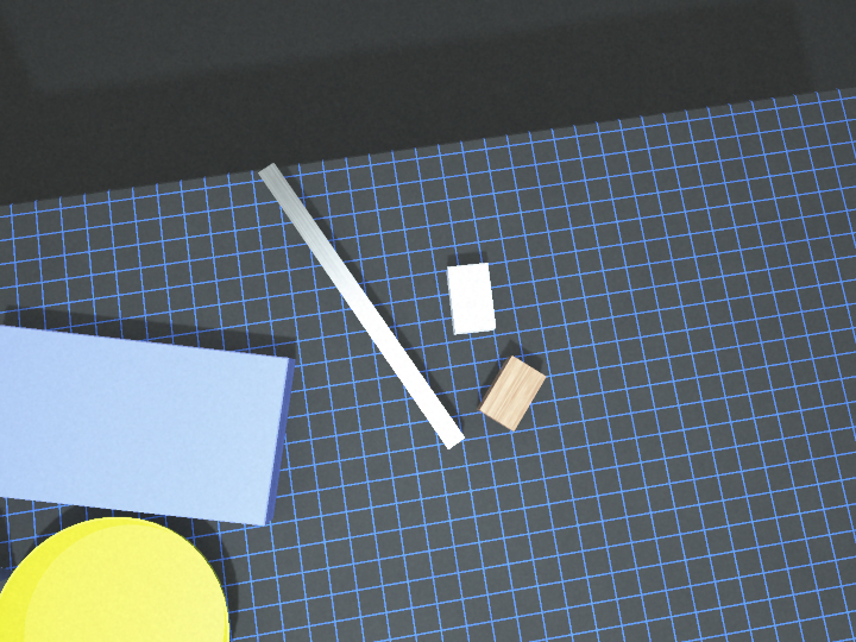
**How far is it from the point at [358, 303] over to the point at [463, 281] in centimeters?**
approximately 7.1 cm

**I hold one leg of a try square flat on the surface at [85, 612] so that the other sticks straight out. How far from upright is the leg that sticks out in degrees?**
approximately 0 degrees

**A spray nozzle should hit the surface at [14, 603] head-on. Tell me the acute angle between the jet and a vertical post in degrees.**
approximately 67 degrees

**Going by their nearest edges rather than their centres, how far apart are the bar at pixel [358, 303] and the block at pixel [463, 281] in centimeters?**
approximately 3.4 cm

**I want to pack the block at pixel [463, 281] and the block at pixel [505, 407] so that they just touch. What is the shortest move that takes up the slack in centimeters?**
approximately 2.1 cm

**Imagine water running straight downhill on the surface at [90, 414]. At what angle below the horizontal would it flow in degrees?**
approximately 0 degrees

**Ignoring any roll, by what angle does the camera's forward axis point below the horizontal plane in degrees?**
approximately 83 degrees

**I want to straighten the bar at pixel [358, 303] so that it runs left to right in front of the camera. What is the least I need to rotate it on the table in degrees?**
approximately 55 degrees

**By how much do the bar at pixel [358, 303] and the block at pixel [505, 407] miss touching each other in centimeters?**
approximately 1.8 cm

